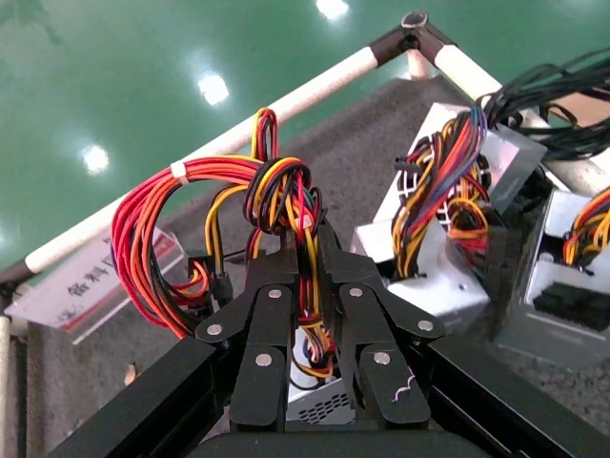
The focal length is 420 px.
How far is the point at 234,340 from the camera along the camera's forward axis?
4.19 inches

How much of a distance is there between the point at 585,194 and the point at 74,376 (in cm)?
62.4

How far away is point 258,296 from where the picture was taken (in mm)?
122

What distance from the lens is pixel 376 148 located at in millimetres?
552

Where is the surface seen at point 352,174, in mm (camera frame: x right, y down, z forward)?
(60, -71, 546)

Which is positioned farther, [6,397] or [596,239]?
[6,397]

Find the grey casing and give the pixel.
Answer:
(321, 405)

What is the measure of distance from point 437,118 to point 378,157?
0.173 metres

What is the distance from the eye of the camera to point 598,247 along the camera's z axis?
246mm

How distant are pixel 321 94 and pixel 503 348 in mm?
360

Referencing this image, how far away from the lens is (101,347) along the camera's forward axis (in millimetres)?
544

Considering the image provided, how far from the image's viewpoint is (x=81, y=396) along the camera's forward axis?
1.720ft

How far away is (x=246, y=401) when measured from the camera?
8.3 centimetres

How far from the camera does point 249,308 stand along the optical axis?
0.117 meters

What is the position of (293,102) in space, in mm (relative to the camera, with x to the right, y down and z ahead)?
(-17, -163, 539)

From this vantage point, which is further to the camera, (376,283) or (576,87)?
(576,87)

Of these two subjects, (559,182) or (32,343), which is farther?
(32,343)

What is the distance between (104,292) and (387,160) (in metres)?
0.410
